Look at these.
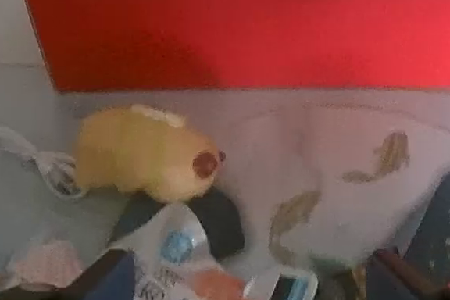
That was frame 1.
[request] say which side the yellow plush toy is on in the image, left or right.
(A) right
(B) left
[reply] (B)
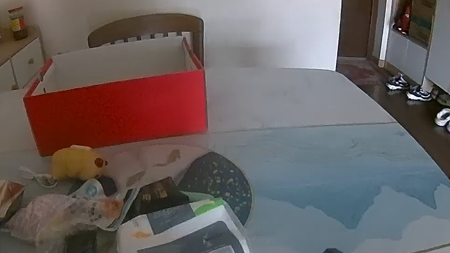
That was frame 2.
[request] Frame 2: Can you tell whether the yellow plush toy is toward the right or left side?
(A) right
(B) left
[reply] (B)
